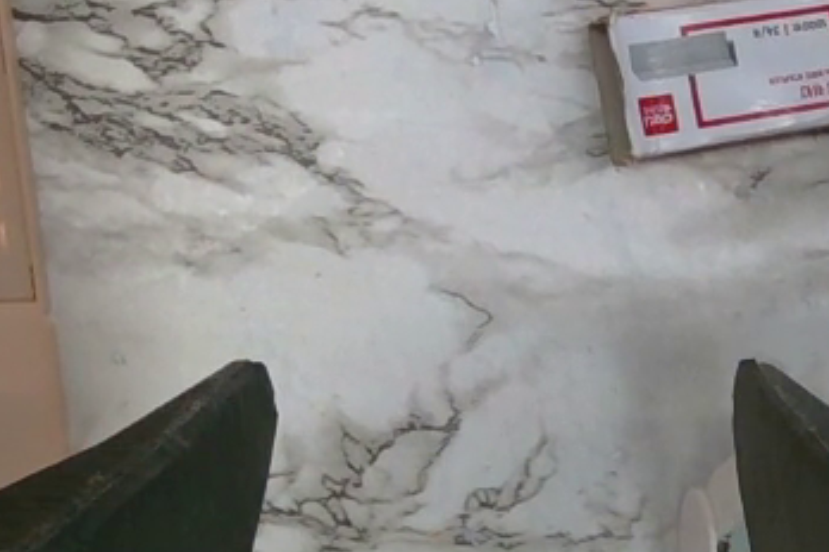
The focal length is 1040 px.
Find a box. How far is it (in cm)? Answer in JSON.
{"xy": [732, 70], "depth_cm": 26.8}
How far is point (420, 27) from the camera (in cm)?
27.1
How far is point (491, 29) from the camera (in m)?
0.274
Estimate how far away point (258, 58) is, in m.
0.263
